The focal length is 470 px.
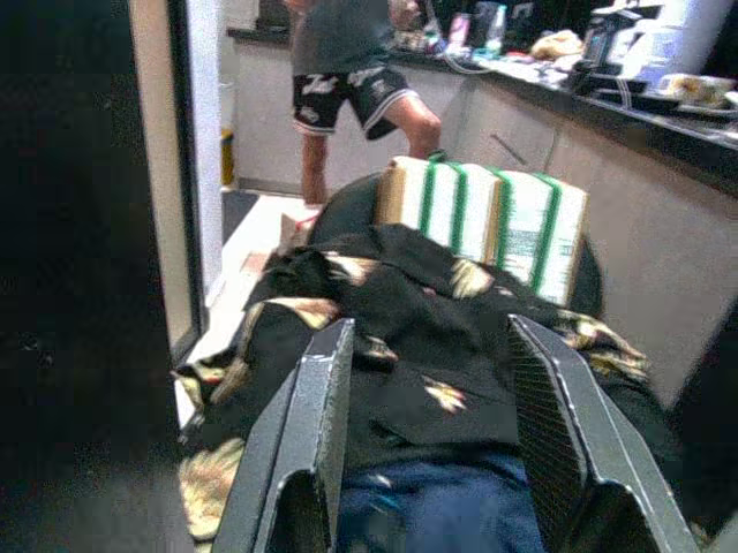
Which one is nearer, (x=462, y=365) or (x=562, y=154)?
(x=462, y=365)

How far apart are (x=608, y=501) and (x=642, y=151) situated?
937 millimetres

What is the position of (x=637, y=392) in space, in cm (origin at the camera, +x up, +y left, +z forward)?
(-10.0, -22.3, 40.2)

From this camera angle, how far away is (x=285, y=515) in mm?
65

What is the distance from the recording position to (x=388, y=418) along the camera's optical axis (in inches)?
12.18

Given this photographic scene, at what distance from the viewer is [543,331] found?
96 millimetres

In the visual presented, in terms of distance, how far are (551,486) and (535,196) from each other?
0.511m

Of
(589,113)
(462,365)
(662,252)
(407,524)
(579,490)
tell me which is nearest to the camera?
(579,490)

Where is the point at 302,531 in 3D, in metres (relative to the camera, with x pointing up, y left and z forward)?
(-0.038, 0.011, 0.070)

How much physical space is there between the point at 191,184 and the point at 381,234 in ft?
2.785

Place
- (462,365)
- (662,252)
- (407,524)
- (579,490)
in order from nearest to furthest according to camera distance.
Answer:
(579,490) < (407,524) < (462,365) < (662,252)

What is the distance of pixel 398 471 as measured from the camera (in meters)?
0.293

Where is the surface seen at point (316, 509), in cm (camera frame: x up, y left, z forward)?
(-3.4, 0.9, 6.9)

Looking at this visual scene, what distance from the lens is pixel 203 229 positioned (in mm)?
1212

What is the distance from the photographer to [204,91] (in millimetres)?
1104

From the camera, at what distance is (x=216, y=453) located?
0.319 m

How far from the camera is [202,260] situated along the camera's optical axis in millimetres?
1227

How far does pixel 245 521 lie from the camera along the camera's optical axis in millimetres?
62

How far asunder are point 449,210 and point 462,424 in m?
0.288

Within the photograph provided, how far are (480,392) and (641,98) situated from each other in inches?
41.60

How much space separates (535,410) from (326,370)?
0.130 ft

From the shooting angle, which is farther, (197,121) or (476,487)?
(197,121)

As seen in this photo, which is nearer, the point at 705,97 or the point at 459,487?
the point at 459,487
